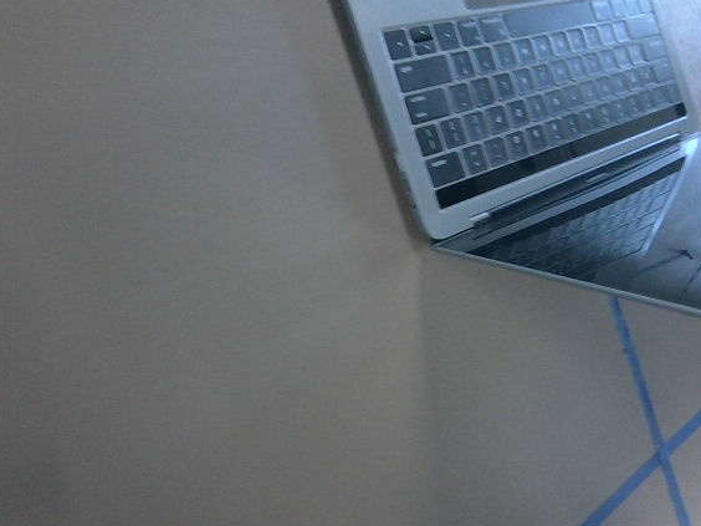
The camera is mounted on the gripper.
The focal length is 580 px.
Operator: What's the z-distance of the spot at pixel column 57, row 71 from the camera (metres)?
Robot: 0.242
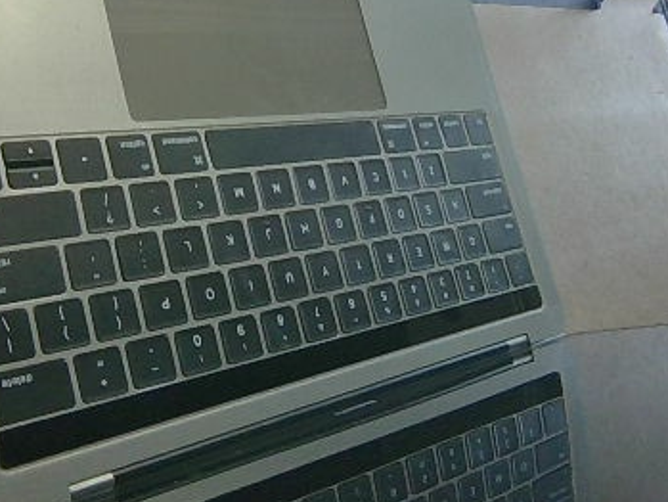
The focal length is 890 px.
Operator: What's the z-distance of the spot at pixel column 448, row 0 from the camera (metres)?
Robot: 0.471
